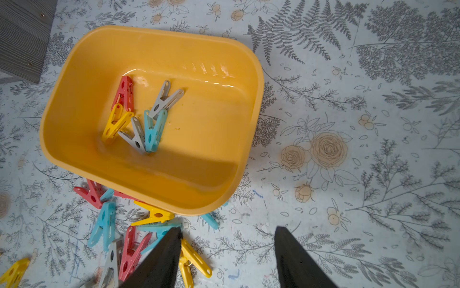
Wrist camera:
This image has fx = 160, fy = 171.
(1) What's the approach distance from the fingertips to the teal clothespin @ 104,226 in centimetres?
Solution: 8.0 centimetres.
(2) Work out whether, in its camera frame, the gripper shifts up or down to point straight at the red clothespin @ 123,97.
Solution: Up.
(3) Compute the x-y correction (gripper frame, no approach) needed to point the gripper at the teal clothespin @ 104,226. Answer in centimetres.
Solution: Left by 16.3 centimetres, down by 9.6 centimetres.
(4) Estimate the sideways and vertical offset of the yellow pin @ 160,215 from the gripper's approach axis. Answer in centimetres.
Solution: Left by 8.6 centimetres, down by 7.8 centimetres.
